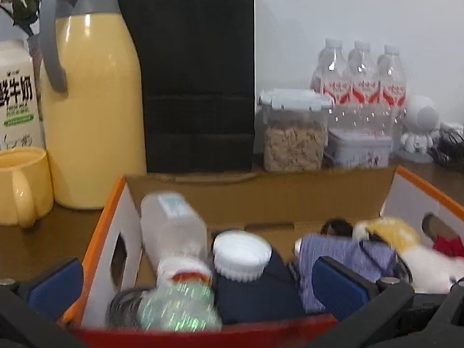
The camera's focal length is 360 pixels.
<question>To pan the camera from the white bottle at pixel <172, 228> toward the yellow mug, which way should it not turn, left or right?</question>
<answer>Right.</answer>
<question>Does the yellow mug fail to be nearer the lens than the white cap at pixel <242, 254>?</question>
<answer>Yes.</answer>
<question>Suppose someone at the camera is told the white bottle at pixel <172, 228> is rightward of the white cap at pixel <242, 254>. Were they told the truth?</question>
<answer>No.</answer>
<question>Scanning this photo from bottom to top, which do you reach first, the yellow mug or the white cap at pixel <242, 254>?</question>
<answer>The white cap.</answer>
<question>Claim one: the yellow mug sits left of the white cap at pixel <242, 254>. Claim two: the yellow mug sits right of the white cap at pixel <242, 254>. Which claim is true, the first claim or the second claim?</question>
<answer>The first claim.</answer>
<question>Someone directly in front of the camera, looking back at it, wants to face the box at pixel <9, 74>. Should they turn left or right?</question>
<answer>Right.</answer>
